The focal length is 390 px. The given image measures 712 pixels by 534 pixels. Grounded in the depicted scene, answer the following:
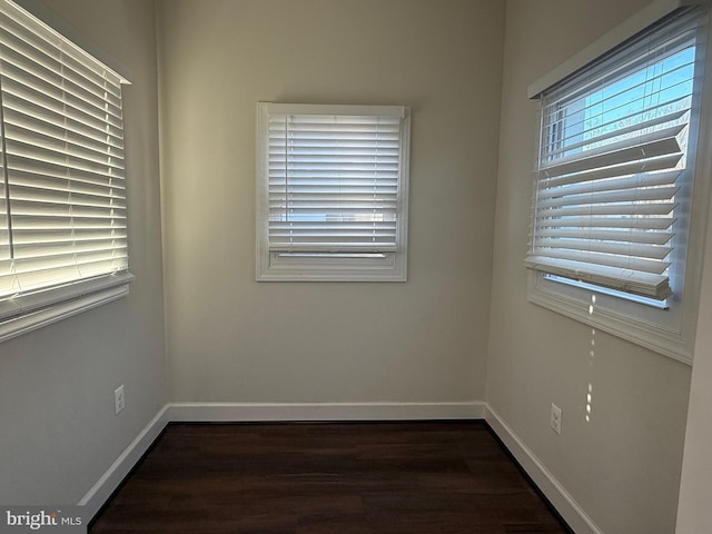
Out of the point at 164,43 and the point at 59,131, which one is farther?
the point at 164,43

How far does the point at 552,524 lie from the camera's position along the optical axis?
1.70 meters

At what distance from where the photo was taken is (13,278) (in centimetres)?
123

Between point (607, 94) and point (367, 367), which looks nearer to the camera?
point (607, 94)

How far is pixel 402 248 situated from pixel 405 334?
561 millimetres

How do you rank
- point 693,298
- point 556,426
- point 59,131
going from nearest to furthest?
point 693,298 → point 59,131 → point 556,426

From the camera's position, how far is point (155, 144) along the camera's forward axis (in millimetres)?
2244

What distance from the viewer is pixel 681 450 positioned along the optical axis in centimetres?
117

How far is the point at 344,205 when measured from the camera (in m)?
2.39

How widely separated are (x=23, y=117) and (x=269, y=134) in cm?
124

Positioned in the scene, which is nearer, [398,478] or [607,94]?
[607,94]

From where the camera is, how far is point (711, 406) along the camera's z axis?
2.39 ft

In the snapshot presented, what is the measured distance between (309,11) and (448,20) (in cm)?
84

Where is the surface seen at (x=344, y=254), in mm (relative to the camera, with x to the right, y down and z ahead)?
(-74, -81, 2439)

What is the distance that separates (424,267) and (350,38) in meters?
1.46

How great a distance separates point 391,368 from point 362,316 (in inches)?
15.7

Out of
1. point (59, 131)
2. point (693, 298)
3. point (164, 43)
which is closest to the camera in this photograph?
point (693, 298)

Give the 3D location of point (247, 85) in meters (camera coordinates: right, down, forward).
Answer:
(-0.65, -1.08, 2.30)

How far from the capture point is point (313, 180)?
236 cm

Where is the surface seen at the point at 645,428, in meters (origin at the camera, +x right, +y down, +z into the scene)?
(0.98, 0.55, 1.31)

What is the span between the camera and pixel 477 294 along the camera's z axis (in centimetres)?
252

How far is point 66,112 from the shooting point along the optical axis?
1466 mm

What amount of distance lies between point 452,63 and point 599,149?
1.20 meters
